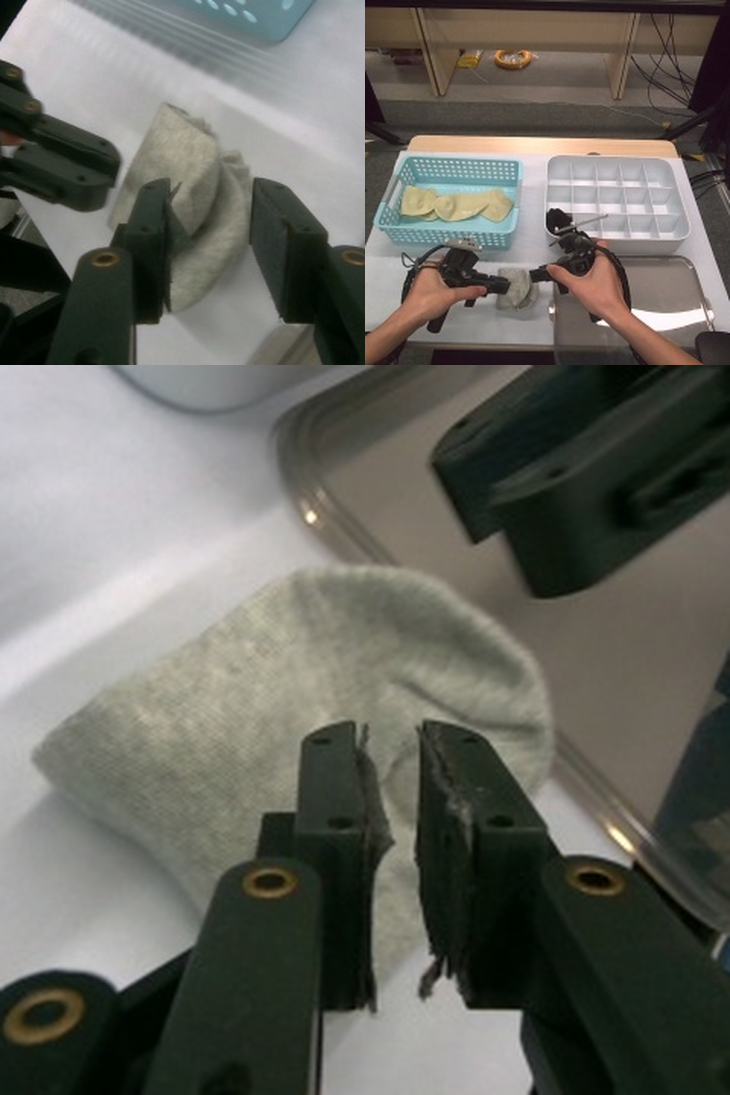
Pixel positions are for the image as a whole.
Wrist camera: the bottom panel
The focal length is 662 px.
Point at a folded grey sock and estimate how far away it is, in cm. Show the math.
Location: (302, 704)
Endpoints: (186, 893), (454, 593)
Apparent span = sqrt((454 - 186)^2 + (893 - 593)^2) = 402 px
True span: about 8.7 cm
Distance from the camera = focal length * true span / apparent span = 662 * 8.7 / 402 = 14.3 cm
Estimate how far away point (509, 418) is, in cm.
13.3
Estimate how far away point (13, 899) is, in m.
0.13
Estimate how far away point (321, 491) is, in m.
0.20
